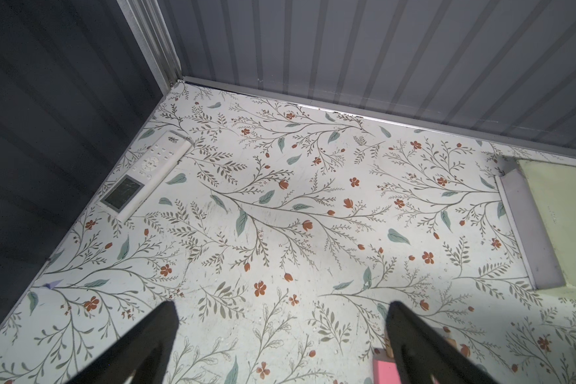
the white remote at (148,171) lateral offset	20.8 cm left
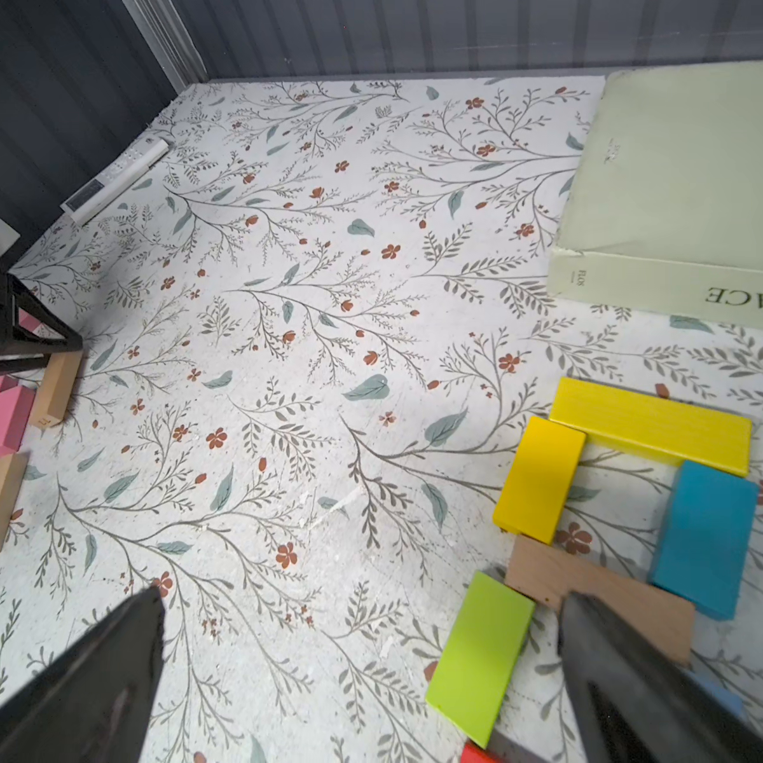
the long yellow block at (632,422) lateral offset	14.1 cm right
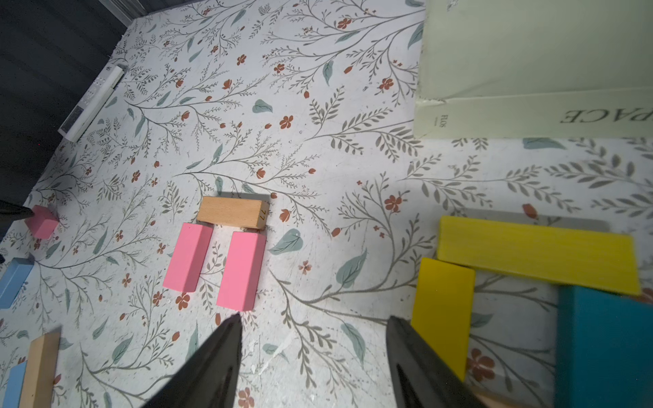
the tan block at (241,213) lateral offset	7.3 cm left
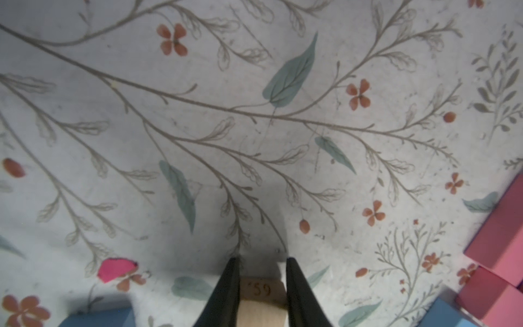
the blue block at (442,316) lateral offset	11.8 cm right
